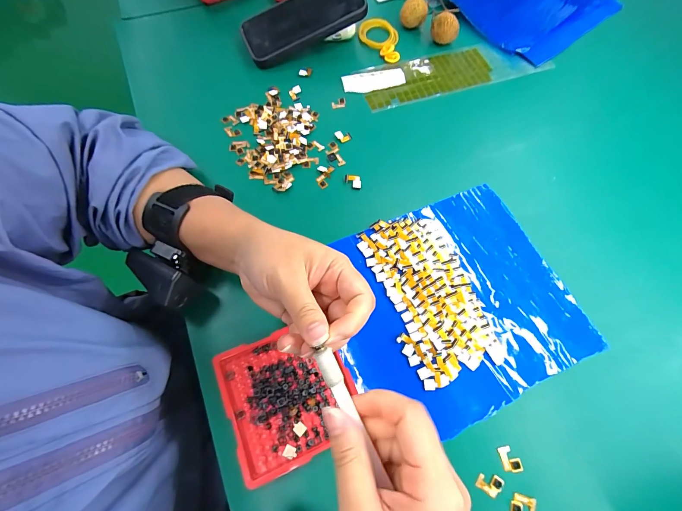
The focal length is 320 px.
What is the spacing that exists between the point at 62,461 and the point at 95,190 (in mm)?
184

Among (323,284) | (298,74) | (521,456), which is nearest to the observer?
(323,284)

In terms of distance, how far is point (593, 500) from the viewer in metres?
0.242

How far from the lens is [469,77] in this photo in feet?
1.422

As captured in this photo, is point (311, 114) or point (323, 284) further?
point (311, 114)

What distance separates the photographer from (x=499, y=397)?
0.268 meters

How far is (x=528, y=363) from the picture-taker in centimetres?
27.9

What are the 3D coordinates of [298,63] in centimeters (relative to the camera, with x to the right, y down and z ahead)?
(-5.4, -24.8, 40.9)

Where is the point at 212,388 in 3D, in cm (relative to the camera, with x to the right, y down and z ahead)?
(-10.3, 10.6, 25.3)

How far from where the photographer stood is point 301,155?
355 millimetres

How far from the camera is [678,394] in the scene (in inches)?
10.94

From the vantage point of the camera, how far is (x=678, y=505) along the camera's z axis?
0.245 meters

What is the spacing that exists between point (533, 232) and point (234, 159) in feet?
1.087

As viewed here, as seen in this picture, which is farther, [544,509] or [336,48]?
[336,48]

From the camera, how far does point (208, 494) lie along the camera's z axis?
0.299m

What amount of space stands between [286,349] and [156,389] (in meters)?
0.134

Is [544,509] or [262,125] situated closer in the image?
[544,509]

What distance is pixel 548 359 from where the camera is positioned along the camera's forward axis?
28.2 centimetres

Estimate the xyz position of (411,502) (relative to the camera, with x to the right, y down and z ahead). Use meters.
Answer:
(0.033, 0.114, 0.146)

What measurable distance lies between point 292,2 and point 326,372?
46.3 cm

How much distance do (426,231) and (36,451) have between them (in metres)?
0.329

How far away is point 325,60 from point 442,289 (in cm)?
33.1

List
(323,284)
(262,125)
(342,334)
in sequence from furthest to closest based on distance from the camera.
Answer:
(262,125) → (323,284) → (342,334)
